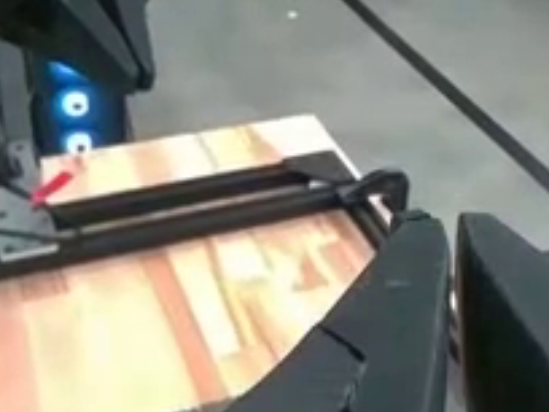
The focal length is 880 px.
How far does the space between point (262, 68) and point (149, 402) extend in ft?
7.928

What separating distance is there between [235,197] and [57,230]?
0.172m

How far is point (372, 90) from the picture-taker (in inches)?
115.46

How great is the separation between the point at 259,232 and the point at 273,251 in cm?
3.2

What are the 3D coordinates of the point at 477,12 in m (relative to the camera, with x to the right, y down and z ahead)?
(0.843, -0.801, 3.512)

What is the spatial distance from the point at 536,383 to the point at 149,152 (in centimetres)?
91.9

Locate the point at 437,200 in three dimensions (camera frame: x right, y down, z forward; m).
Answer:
(0.455, -0.017, 2.415)

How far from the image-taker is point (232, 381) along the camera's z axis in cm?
72.0

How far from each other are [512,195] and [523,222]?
0.389 ft

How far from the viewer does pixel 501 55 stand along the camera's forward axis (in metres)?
3.181

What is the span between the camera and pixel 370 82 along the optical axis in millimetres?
2968

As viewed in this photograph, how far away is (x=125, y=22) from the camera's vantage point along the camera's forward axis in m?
0.306

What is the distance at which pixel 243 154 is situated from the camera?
3.193 ft

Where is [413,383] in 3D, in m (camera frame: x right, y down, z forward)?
(0.010, 0.013, 0.066)

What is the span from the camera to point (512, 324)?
0.076 metres

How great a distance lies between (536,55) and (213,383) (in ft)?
9.087

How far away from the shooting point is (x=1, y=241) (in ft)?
2.672

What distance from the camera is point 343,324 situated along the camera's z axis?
7.7 centimetres
